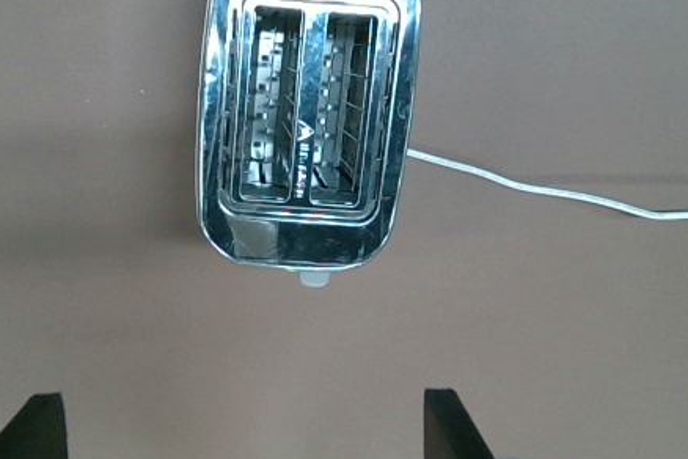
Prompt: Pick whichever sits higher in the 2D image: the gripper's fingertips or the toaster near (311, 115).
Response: the toaster near (311, 115)

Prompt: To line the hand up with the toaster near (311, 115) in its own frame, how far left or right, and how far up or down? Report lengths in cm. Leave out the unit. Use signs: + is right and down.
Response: (3.3, -7.4)

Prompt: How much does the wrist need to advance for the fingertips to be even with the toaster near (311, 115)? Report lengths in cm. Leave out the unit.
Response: 28.3

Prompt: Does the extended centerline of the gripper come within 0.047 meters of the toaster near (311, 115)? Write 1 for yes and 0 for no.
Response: 0

